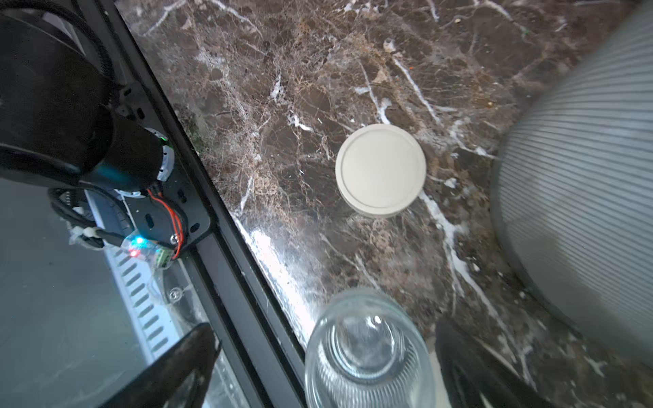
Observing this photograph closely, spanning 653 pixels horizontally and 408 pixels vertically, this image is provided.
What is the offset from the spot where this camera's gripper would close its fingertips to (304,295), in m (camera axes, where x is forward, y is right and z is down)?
(0.114, -0.020, 0.029)

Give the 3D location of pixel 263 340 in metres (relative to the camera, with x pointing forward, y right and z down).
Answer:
(0.205, -0.056, 0.116)

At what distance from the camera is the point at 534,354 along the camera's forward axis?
0.586ft

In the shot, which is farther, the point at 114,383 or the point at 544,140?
the point at 114,383

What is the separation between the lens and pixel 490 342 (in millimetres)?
184

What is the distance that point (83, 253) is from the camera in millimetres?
242

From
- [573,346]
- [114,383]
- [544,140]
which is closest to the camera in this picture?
[544,140]

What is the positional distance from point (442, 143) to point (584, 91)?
0.314 feet

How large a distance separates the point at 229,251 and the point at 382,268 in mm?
151

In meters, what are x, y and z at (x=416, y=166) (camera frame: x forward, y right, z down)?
(0.198, 0.079, -0.030)

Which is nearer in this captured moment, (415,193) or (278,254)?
(415,193)

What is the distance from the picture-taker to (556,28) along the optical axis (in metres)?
0.225

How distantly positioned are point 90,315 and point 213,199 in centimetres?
16.2

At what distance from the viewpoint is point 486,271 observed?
0.194m

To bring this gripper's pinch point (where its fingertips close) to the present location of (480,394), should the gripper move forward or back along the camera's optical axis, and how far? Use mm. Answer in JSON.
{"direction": "back", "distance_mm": 25}

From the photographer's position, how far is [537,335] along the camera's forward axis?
181 millimetres

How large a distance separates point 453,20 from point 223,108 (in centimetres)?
26.3

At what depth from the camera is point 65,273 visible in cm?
24.0

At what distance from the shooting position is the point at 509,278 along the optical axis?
19.1 centimetres

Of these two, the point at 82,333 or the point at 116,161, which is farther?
the point at 82,333

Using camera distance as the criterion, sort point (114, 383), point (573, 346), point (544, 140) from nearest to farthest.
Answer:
point (544, 140) < point (573, 346) < point (114, 383)

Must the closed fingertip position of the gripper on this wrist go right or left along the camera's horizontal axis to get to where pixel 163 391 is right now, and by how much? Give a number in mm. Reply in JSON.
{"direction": "left", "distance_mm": 48}

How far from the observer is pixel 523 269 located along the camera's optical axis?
0.177 m

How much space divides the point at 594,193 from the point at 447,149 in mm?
111

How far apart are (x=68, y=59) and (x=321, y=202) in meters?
0.192

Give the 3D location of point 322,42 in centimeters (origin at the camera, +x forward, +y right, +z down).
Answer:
(25.6, -0.3, -16.7)

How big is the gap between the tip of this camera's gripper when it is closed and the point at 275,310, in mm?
130
